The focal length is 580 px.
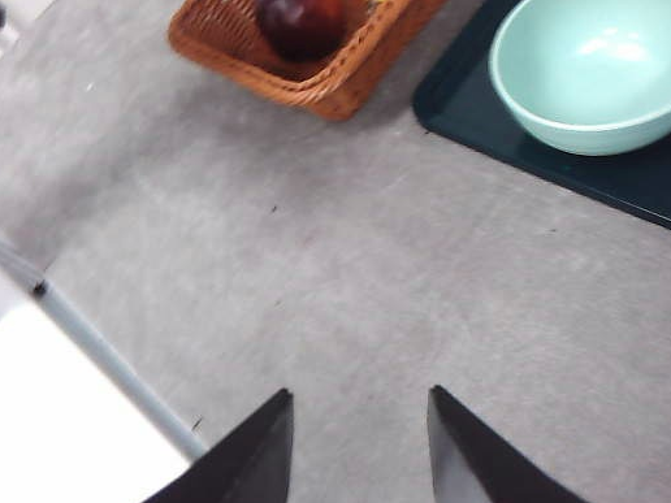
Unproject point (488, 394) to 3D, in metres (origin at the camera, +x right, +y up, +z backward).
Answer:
(0.082, -0.077, -0.310)

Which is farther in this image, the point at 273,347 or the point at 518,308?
the point at 273,347

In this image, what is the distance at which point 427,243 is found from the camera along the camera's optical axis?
14.47 inches

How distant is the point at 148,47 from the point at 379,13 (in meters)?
0.299

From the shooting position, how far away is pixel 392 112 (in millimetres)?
433

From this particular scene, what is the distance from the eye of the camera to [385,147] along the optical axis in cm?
41.9

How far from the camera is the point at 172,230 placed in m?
0.467

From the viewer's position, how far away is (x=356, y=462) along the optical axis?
0.322m

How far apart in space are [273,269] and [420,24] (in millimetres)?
218

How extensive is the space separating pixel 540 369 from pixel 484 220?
100 millimetres

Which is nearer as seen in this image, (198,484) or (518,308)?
(198,484)

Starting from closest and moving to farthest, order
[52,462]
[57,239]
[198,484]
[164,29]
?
[198,484] → [52,462] → [57,239] → [164,29]

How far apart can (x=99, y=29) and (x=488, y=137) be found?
476 millimetres

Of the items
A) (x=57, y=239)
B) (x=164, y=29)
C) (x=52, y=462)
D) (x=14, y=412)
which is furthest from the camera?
(x=164, y=29)

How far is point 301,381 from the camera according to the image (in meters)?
0.358

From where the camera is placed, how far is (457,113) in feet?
1.330

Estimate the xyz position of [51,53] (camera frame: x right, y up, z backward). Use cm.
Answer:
(-31.4, 21.9, -67.1)

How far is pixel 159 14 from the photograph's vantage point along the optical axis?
0.620 meters

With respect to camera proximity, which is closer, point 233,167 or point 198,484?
point 198,484

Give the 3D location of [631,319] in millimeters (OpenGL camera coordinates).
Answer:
(153, -35, -299)

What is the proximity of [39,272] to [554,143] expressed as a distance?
0.420m

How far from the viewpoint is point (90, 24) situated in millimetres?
667

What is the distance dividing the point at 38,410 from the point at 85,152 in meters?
0.244
